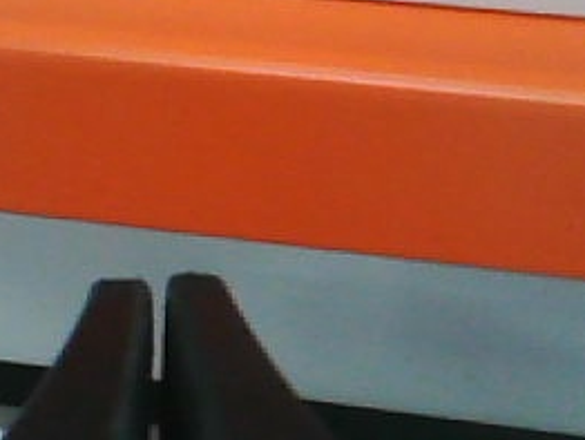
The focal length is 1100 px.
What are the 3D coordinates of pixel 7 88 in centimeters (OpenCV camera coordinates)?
(-3.6, -1.7, 13.8)

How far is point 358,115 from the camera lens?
13.9cm

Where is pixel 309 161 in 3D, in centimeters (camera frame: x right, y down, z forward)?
(0.2, -0.7, 14.2)

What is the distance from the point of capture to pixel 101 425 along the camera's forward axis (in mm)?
85

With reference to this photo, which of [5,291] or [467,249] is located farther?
[5,291]

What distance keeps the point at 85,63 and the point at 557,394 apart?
9.4cm

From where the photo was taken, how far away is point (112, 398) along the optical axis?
90 millimetres

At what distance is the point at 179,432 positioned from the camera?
9.4cm

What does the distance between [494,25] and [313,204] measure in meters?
0.035

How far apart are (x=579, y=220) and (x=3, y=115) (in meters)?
0.075

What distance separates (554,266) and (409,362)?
3.9cm

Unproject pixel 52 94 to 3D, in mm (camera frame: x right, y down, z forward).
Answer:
(-31, -16, 139)

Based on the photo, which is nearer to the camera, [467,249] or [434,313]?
[467,249]

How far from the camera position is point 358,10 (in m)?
0.150

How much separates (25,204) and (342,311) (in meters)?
0.054

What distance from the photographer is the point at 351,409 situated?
0.193 meters

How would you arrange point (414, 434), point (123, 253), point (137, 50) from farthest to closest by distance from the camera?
1. point (414, 434)
2. point (123, 253)
3. point (137, 50)

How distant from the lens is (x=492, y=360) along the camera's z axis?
180mm

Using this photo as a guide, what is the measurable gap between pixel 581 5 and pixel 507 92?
0.084 ft

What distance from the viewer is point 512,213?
5.73 inches

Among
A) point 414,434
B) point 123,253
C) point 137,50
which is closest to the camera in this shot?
point 137,50

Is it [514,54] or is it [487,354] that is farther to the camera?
[487,354]

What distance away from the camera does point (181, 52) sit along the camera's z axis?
0.137m
